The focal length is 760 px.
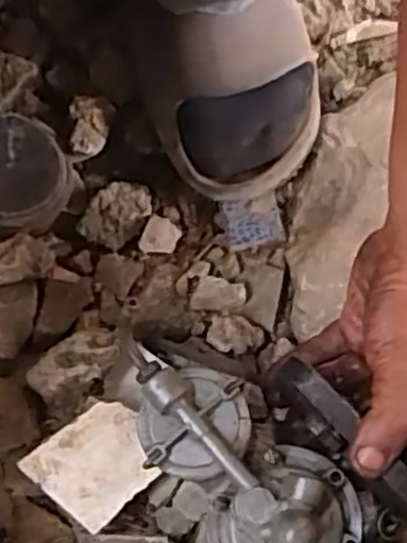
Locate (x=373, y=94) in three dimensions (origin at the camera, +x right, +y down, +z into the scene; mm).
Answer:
(122, -126, 551)

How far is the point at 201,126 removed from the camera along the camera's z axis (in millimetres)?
510

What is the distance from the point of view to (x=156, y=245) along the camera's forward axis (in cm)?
53.5

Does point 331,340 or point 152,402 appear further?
point 331,340

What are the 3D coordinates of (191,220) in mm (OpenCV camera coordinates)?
(-8, -35, 548)

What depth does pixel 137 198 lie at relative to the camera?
1.763 feet

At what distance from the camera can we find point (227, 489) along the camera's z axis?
372 mm

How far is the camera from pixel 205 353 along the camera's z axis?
0.496 metres

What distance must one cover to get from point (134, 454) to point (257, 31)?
0.282 meters

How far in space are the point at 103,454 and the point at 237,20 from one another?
0.287m

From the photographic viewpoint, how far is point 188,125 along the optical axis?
20.26 inches

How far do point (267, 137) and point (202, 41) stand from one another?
7.1 centimetres

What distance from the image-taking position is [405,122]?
0.374 meters

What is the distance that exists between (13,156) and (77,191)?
4.9 cm

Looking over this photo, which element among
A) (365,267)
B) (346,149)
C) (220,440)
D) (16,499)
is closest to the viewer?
(220,440)

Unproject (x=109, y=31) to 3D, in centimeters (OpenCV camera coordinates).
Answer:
(-6.5, -16.9, 57.4)

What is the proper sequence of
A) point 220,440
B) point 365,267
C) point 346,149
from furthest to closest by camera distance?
1. point 346,149
2. point 365,267
3. point 220,440

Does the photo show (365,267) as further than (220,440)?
Yes

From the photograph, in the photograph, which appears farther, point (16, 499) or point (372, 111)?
point (372, 111)

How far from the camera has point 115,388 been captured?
1.606ft

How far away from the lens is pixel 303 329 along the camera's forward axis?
49.6cm

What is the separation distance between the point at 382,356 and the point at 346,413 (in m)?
0.034

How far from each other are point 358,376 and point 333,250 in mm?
92
